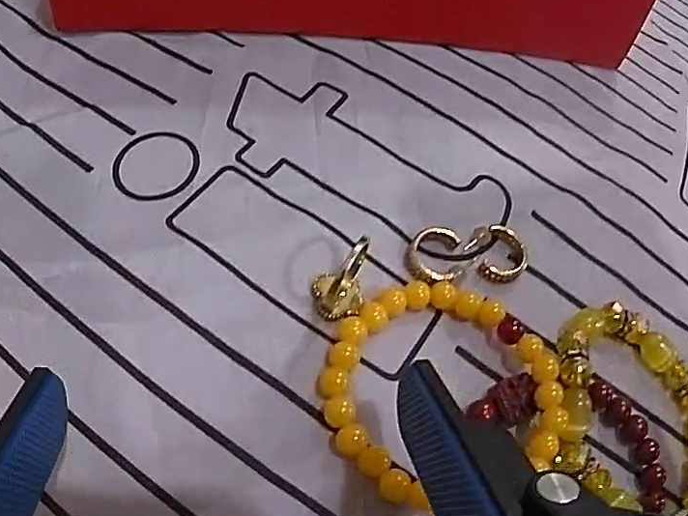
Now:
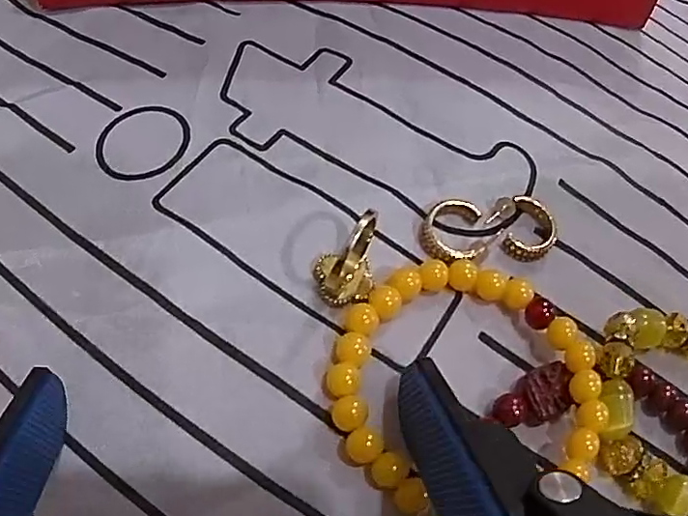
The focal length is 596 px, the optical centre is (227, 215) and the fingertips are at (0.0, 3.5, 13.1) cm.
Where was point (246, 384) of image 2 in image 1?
[251, 387]
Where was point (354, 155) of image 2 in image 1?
[348, 184]
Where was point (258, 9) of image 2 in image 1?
[261, 41]
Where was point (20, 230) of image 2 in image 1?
[44, 244]
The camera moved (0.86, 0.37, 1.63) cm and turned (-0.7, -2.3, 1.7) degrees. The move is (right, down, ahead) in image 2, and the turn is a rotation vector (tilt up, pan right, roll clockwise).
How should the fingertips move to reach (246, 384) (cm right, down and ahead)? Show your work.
In image 1: (251, 387)
Lens distortion: small
Without the rotation = (251, 387) rotated by (0.7, 2.3, -1.7) degrees = (280, 378)
Parallax in x = 280 - 246 = 34 px
Pixels from centre = 280 - 227 = 53 px
Depth = (focal length · move right - pixels from centre · move ahead) / parallax = (596 · 0.86 - 53 · 1.63) / 34 = (512.56 - 86.39) / 34 = 426.17 / 34 = 12.5 cm
Right of the camera = (x - centre x) · depth / focal length = (246 - 227) · 12.5 / 596 = 0.4 cm
Down from the camera = (y - centre y) · depth / focal length = (384 - 215) · 12.5 / 596 = 3.5 cm
Offset = (right, down, depth) - fingertips = (0.4, 3.5, 12.5) - (0.0, 3.5, 13.1) = (0.4, 0.0, -0.6) cm
Between the fingers? yes
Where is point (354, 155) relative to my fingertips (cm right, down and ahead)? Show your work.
In image 1: (348, 184)
Lens distortion: small
Without the rotation = (348, 184) rotated by (0.7, 2.3, -1.7) degrees = (372, 172)
Parallax in x = 372 - 354 = 18 px
Pixels from centre = 372 - 227 = 145 px
Depth = (focal length · move right - pixels from centre · move ahead) / parallax = (596 · 0.86 - 145 · 1.63) / 18 = (512.56 - 236.35) / 18 = 276.21 / 18 = 15.3 cm
Right of the camera = (x - centre x) · depth / focal length = (354 - 227) · 15.3 / 596 = 3.3 cm
Down from the camera = (y - centre y) · depth / focal length = (155 - 215) · 15.3 / 596 = -1.5 cm
Offset = (right, down, depth) - fingertips = (3.3, -1.5, 15.3) - (0.0, 3.5, 13.1) = (3.3, -5.0, 2.2) cm
Between the fingers? no
